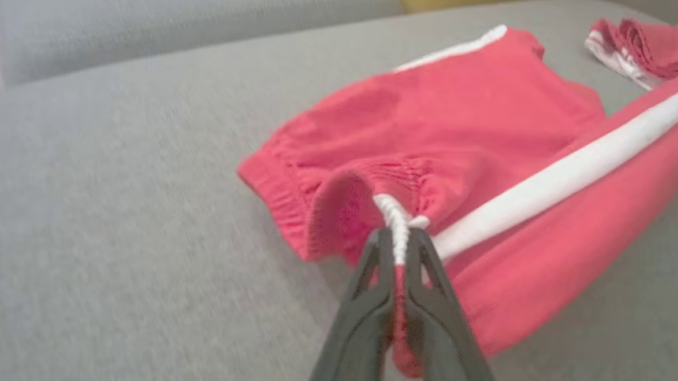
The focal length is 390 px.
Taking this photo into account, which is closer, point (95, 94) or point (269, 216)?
point (269, 216)

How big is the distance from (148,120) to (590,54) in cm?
41.5

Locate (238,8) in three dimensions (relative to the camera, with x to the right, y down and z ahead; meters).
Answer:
(-0.130, -0.240, 0.538)

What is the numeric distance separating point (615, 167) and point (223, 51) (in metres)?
0.327

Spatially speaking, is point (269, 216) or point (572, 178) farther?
point (269, 216)

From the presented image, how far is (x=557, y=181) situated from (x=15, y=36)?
0.593 metres

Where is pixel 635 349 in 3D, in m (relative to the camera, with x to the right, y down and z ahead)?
(0.156, 0.085, 0.177)

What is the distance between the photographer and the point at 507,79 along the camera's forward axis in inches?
12.05

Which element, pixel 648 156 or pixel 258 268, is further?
pixel 258 268

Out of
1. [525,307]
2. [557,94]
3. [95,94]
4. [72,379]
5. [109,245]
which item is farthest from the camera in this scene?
[95,94]

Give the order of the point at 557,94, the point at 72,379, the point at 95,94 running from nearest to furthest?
the point at 72,379 → the point at 557,94 → the point at 95,94

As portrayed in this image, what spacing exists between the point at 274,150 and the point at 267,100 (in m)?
0.090

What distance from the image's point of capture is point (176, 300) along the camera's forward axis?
0.626ft

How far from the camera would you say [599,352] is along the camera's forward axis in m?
0.176

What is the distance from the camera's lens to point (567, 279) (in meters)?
0.116

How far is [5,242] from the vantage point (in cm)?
21.5

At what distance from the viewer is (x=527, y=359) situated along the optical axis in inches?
6.81

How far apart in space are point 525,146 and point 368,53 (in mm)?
173

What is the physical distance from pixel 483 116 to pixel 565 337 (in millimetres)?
160

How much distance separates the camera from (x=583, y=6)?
503 millimetres

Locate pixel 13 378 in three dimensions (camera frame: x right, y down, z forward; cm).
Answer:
(-13.4, 7.8, 16.9)

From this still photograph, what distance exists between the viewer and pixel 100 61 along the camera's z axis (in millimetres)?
490

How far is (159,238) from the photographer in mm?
214
